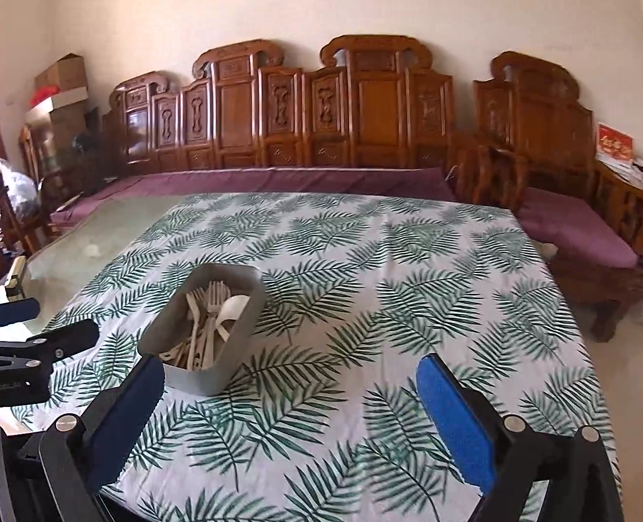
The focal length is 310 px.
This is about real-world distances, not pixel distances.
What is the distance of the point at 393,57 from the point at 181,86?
1.157 m

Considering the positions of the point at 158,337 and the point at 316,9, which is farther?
the point at 316,9

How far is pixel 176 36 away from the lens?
51.01 inches

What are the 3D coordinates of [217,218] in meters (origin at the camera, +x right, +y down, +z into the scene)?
(-0.264, -0.111, 0.761)

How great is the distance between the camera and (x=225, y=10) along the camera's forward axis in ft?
3.913

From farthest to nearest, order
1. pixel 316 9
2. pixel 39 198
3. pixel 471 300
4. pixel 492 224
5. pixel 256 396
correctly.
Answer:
1. pixel 39 198
2. pixel 316 9
3. pixel 492 224
4. pixel 471 300
5. pixel 256 396

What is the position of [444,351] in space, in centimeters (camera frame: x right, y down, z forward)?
(17.0, 12.1, 39.1)

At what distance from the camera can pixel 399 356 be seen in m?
0.390

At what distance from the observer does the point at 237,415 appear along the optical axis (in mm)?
321

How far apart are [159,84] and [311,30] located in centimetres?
92.4

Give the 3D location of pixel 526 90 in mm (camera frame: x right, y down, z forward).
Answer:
(985, -798, 1069)

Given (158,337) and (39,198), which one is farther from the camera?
(39,198)

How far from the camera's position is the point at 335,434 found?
0.992 feet

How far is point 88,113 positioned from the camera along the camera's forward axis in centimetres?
155.4

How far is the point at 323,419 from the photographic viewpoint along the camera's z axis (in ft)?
1.044

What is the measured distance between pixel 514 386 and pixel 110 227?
1.023 metres

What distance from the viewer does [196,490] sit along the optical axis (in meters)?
0.238

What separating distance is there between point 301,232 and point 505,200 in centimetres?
68.9

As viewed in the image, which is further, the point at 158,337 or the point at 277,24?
the point at 277,24

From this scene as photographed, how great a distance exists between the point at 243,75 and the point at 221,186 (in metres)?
0.624

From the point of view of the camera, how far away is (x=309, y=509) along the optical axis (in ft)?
0.752

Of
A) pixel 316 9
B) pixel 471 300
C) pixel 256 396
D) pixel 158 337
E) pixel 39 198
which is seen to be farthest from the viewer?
pixel 39 198

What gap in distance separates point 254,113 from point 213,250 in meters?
1.064
